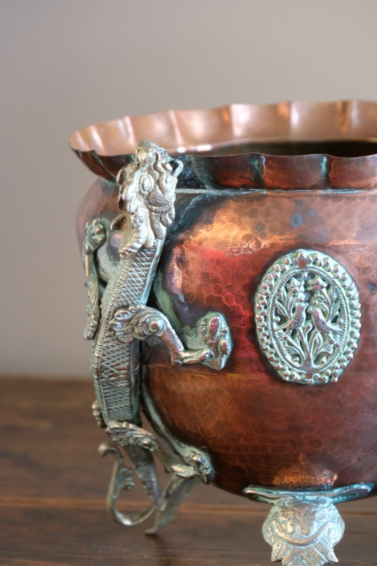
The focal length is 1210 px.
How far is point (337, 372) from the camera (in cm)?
58.8
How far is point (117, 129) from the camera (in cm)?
75.6
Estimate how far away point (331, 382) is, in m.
0.592
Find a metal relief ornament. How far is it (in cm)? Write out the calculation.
Position in the image: (139, 324)
Edges: (139, 143), (153, 531)
Span in the image = sqrt((153 - 139)**2 + (531 - 143)**2) = 388 px
Real span ~ 19.8 cm
Distance from the camera = focal length * real span / span in the image = 1210 * 19.8 / 388 = 61.7 cm
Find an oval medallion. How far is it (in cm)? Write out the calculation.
Position in the image: (308, 317)
Edges: (302, 249), (312, 383)
Span in the image = sqrt((312 - 302)**2 + (383 - 249)**2) = 134 px
Real span ~ 6.4 cm
Distance from the camera = focal length * real span / span in the image = 1210 * 6.4 / 134 = 57.8 cm
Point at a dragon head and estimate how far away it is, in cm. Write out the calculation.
Position in the image: (146, 197)
Edges: (134, 253), (156, 145)
Span in the image = sqrt((156 - 134)**2 + (253 - 145)**2) = 110 px
Real span ~ 5.4 cm
Distance from the camera = focal length * real span / span in the image = 1210 * 5.4 / 110 = 59.4 cm
